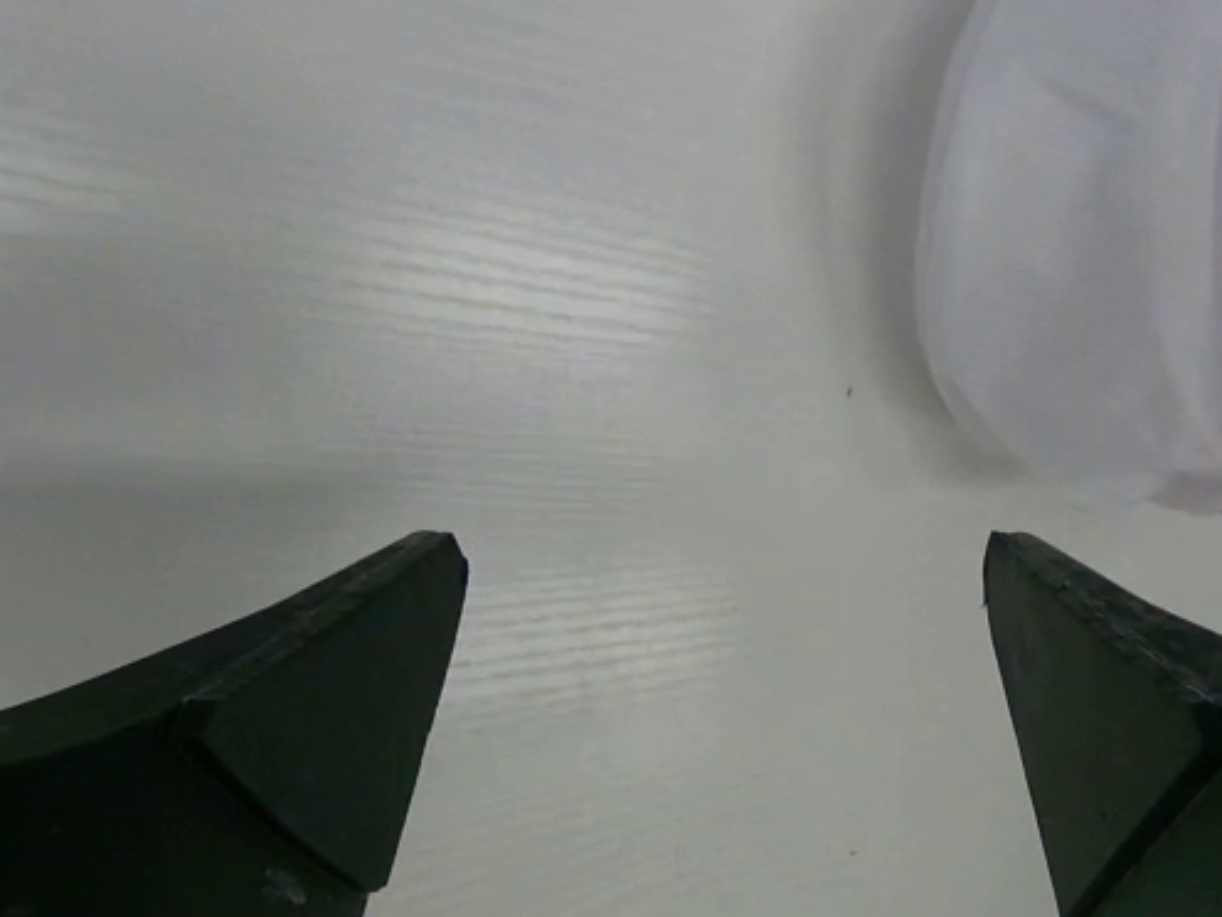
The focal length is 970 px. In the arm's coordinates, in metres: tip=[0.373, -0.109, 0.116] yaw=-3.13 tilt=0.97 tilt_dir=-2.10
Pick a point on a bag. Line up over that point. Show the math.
Bag: pixel (1159, 149)
Where the gripper would land: (472, 476)
Error right in the image ≈ 0.160 m
Error up in the image ≈ 0.083 m
Image right, in the arm's axes = (cos(yaw), sin(yaw)) = (cos(-3.13), sin(-3.13)) = (-1.000, -0.012)
Image up, in the arm's axes = (-sin(yaw), cos(yaw)) = (0.012, -1.000)
Move = error right × image right + error up × image up = 0.160 × (-1.000, -0.012) + 0.083 × (0.012, -1.000) = (-0.159, -0.085) m
Target = tip + move = (0.373, -0.109) + (-0.159, -0.085) = (0.214, -0.194) m
Distance to move = √((-0.159)² + (-0.085)²) = 0.180 m
Lined up to begin with (within 0.02 m)? 0.180 ≥ 0.02, so no
